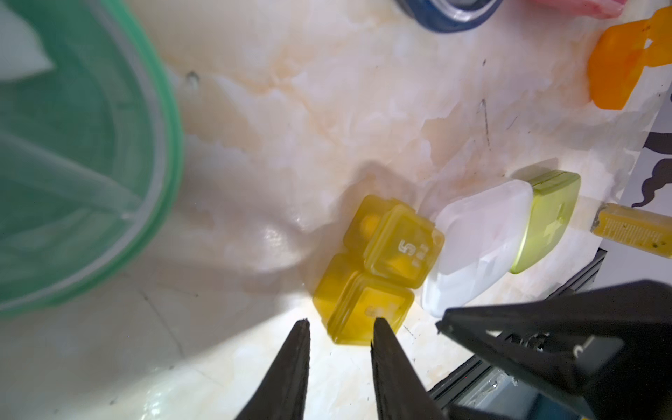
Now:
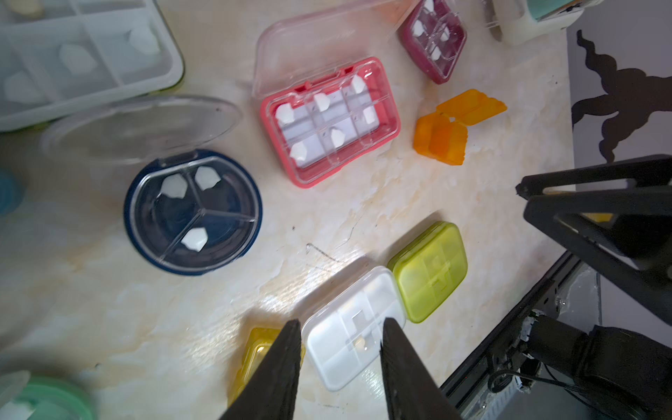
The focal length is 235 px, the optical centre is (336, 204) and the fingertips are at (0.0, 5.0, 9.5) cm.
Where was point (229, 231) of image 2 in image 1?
out of view
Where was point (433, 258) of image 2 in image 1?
[558, 204]
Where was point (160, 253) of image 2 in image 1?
out of view
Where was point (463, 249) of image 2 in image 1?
[571, 212]
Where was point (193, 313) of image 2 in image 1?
[351, 93]
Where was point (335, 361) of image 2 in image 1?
[452, 279]
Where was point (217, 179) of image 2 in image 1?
out of view
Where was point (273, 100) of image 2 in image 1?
out of view
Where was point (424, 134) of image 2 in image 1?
[610, 49]
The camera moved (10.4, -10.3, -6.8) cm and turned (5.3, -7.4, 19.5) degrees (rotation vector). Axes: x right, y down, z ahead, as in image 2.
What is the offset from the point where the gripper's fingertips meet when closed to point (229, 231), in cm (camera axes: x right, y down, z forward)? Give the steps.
In image 1: out of view, so can't triangulate
Depth by eye ~ 16.1 cm
Right of the camera = (x - centre x) * depth / focal length = (229 - 336) * 16.1 / 235 = -7.3 cm
Down from the camera = (y - centre y) * depth / focal length = (231 - 204) * 16.1 / 235 = 1.8 cm
From the fingertips = (right, down, depth) - fingertips = (-7.3, 1.8, 16.1) - (0.0, 5.0, 9.5) = (-7.3, -3.2, 6.6) cm
Between the fingers? no
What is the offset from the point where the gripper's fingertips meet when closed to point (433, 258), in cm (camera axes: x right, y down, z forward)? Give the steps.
In image 1: (558, 204)
Lens distortion: small
Corrected for the turn = (558, 204) rotated by (-5.3, 7.4, -19.5) degrees = (609, 137)
Parallax in x = 609 - 433 = 176 px
Pixels from centre = 609 - 336 = 273 px
Depth = (focal length * move right - pixels from centre * move ahead) / parallax = (235 * 10.4 - 273 * (-6.8)) / 176 = (2444 - (-1856.4)) / 176 = 4300.4 / 176 = 24.4 cm
Right of the camera ~ 10.0 cm
Down from the camera ~ 5.2 cm
From the fingertips = (right, down, depth) - fingertips = (10.0, 5.2, 24.4) - (0.0, 5.0, 9.5) = (10.0, 0.2, 14.9) cm
Between the fingers? no
